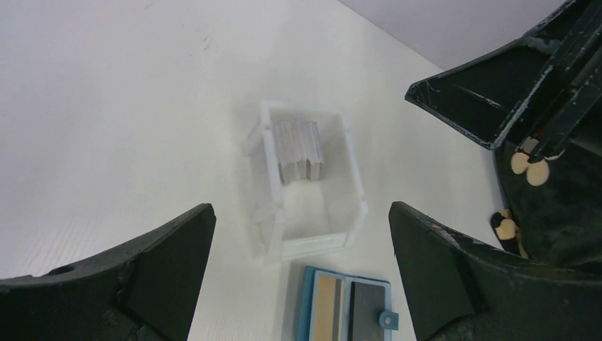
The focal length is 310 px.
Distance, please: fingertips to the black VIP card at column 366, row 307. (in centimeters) Distance is 31.1 cm.
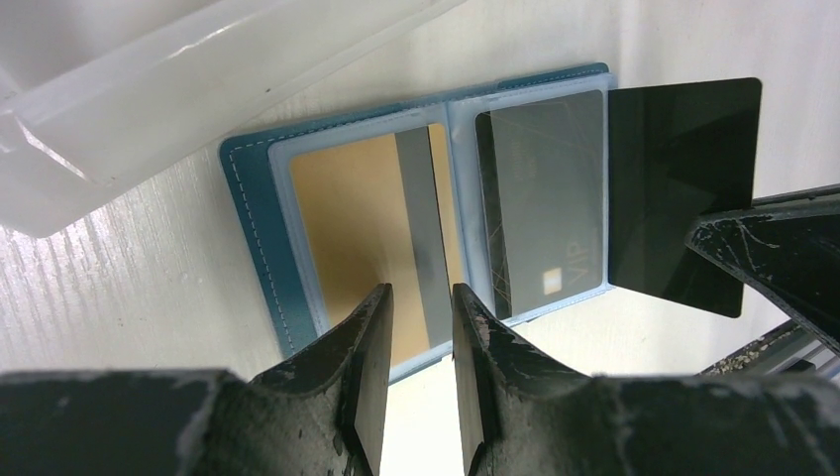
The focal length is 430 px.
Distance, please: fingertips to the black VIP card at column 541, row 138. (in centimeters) Distance is 7.4 cm.
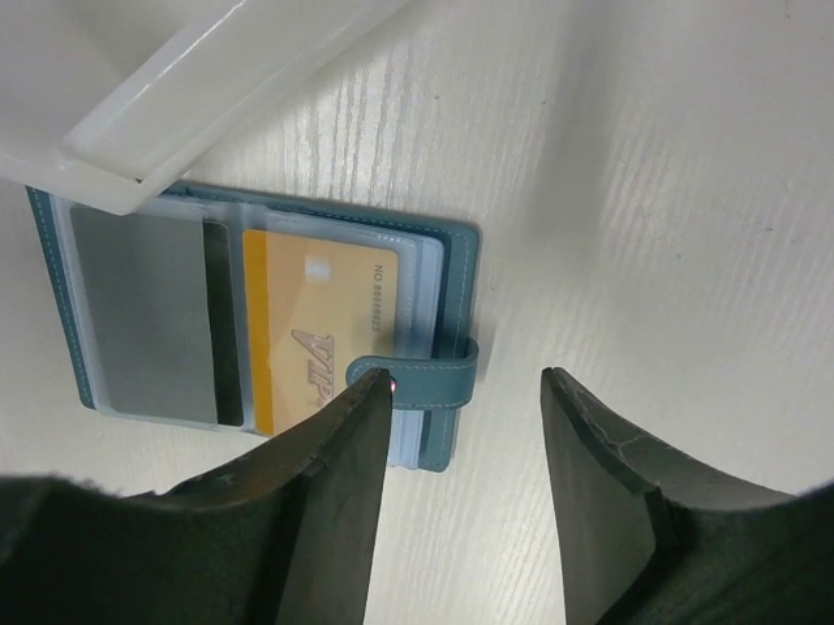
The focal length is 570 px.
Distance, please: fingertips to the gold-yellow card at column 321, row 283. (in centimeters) Distance is 7.4 cm.
